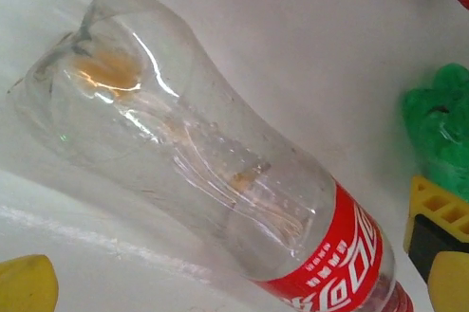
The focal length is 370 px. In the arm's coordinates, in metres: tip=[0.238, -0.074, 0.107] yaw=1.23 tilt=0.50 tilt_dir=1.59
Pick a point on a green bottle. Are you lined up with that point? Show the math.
Green bottle: at (467, 122)
Where the gripper would land: (184, 204)
Gap right in the picture ≈ 0.155 m
Gap up in the picture ≈ 0.009 m
Picture right, in the arm's axes = (cos(yaw), sin(yaw)) = (cos(1.23), sin(1.23)) = (0.334, 0.942)
Picture up, in the arm's axes = (-sin(yaw), cos(yaw)) = (-0.942, 0.334)
Move = gap right × picture right + gap up × picture up = 0.155 × (0.334, 0.942) + 0.009 × (-0.942, 0.334) = (0.043, 0.149) m
Target = tip + move = (0.238, -0.074) + (0.043, 0.149) = (0.281, 0.075) m
Length of the move = √(0.043² + 0.149²) = 0.155 m
Lined up (within 0.02 m)? 0.155 ≥ 0.02, so no
